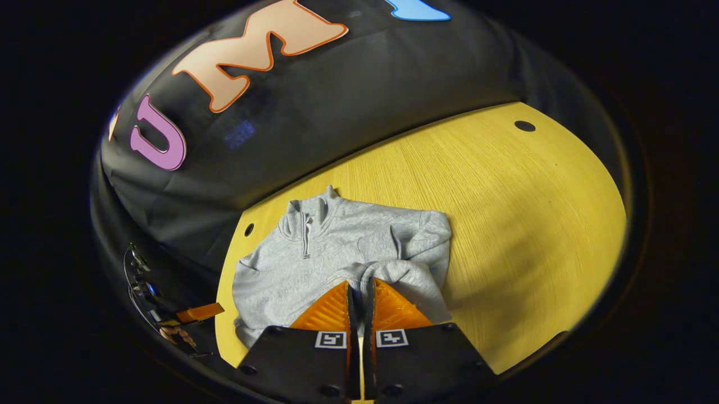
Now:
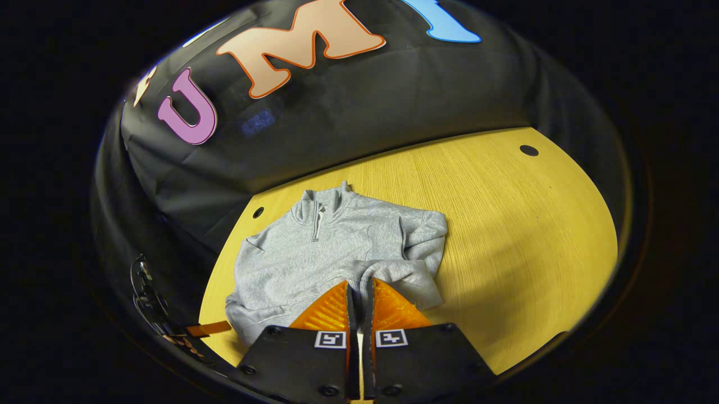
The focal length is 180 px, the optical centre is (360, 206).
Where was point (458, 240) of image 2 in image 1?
[464, 240]
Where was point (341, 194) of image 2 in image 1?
[326, 202]
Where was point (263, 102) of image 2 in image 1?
[227, 115]
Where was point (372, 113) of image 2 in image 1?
[346, 106]
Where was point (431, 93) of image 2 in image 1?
[408, 76]
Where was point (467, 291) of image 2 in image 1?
[482, 299]
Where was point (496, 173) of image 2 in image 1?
[494, 155]
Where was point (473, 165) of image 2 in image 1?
[467, 149]
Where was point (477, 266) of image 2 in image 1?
[491, 268]
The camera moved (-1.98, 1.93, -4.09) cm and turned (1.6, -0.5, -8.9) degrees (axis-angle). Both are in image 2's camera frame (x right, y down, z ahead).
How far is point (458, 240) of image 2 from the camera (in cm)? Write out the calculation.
In image 1: (464, 240)
Lens distortion: too large to triangulate
Depth: about 24.7 cm
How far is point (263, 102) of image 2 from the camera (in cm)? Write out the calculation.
In image 1: (227, 115)
Lens distortion: too large to triangulate
Depth: about 35.0 cm
